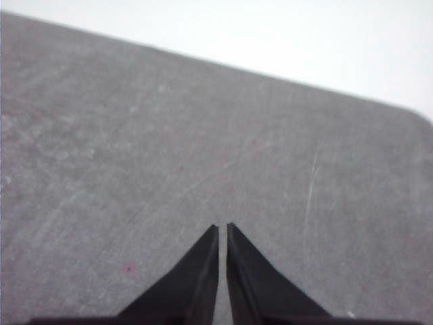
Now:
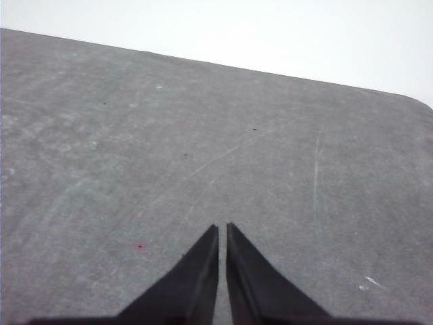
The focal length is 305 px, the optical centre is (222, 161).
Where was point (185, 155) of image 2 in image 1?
[182, 168]
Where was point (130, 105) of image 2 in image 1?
[130, 109]
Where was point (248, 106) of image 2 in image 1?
[249, 115]
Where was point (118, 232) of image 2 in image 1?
[108, 252]
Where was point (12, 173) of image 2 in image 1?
[9, 182]
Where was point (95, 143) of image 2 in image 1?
[92, 152]
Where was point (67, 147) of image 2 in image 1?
[64, 155]
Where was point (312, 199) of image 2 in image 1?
[304, 224]
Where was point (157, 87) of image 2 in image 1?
[159, 88]
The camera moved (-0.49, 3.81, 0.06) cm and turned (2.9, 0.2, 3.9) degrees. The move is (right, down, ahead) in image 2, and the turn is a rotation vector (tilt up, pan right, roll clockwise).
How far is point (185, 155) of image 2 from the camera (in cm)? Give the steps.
Match in image 1: (182, 168)
Lens distortion: small
With the camera's turn undone = (182, 168) rotated by (-2.9, -0.2, -3.9) degrees = (182, 186)
Shift in y = 186 - 155 = 31 px
Pixels from centre = 186 - 161 = 25 px
Depth = (focal length × move down - pixels from centre × move ahead) / shift = (305 × 3.81 - 25 × 0.06) / 31 = (1162.05 - 1.5) / 31 = 1160.55 / 31 = 37.4 cm
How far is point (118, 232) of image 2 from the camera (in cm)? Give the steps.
Match in image 1: (108, 252)
Lens distortion: small
With the camera's turn undone = (108, 252) rotated by (-2.9, -0.2, -3.9) degrees = (112, 277)
Shift in y = 277 - 232 = 45 px
Pixels from centre = 277 - 161 = 116 px
Depth = (focal length × move down - pixels from centre × move ahead) / shift = (305 × 3.81 - 116 × 0.06) / 45 = (1162.05 - 6.96) / 45 = 1155.09 / 45 = 25.7 cm
